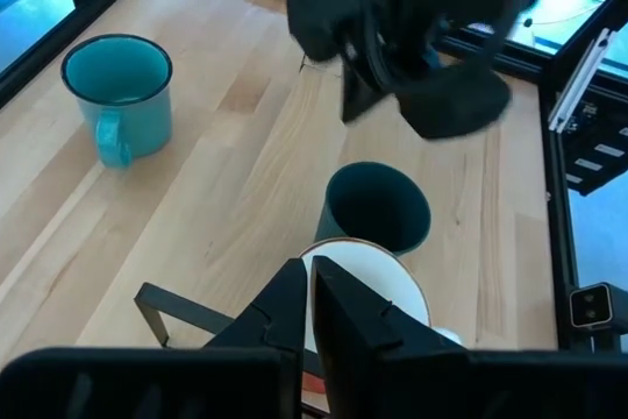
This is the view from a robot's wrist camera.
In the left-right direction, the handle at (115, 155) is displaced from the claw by 0.168 m to the left.
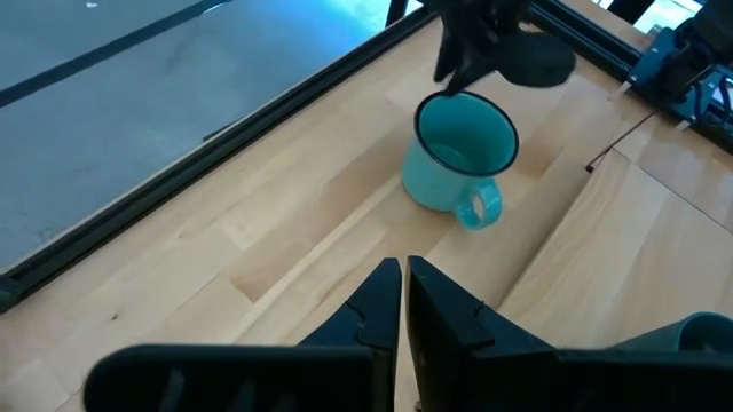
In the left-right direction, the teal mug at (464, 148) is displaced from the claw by 0.100 m to the right.
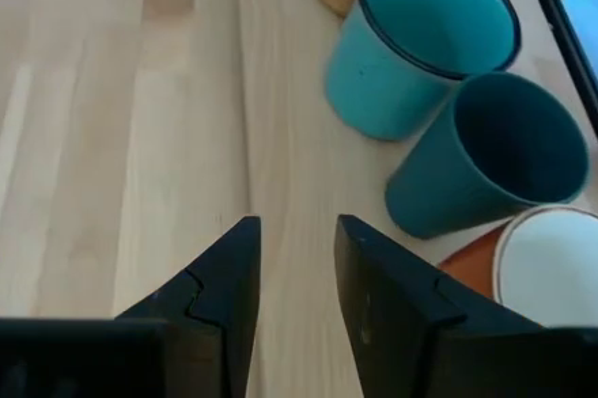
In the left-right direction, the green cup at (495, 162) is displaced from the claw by 0.138 m to the right.
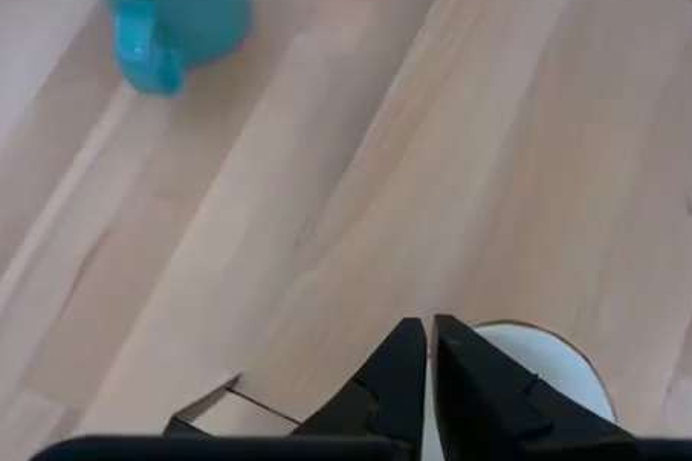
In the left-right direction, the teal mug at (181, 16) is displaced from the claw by 0.127 m to the left.
